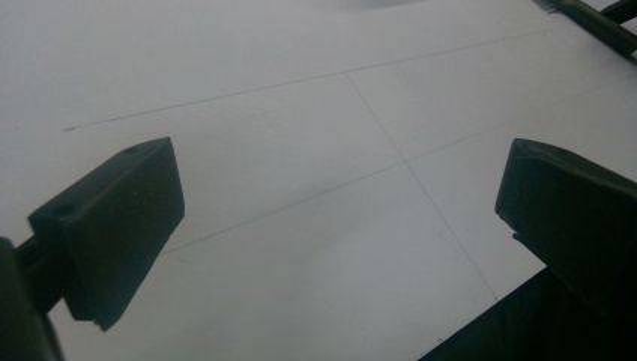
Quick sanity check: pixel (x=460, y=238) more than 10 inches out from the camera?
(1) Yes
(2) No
(2)
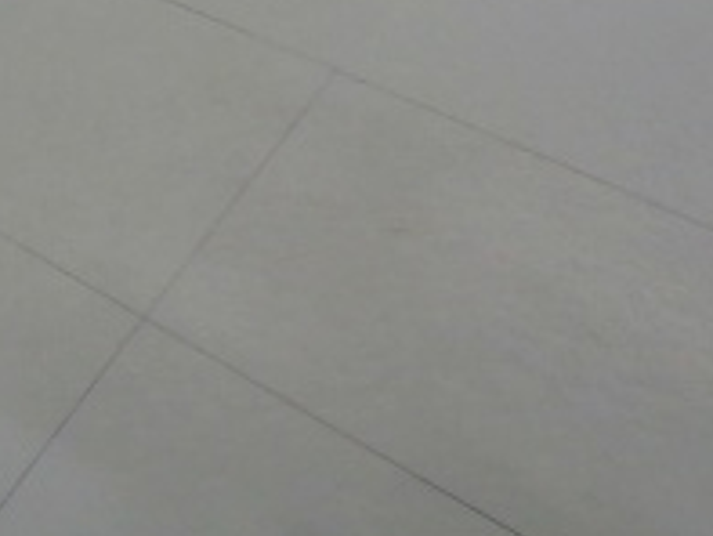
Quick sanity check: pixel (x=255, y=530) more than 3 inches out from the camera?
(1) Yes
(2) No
(1)
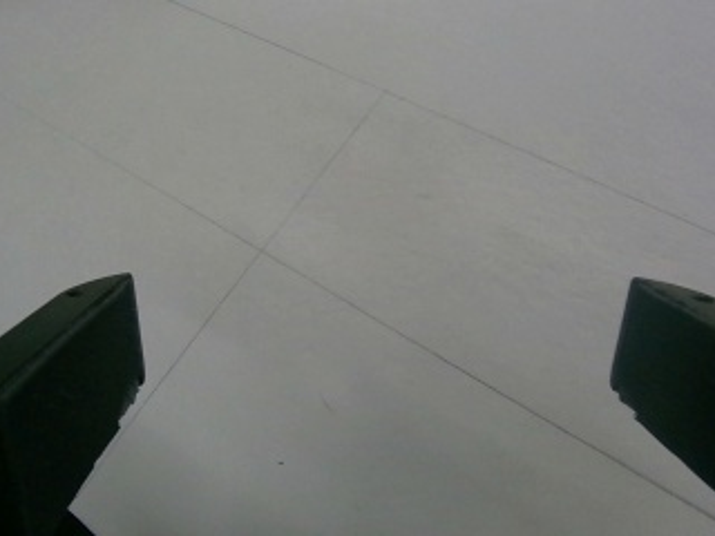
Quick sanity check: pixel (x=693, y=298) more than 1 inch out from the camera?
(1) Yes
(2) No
(1)
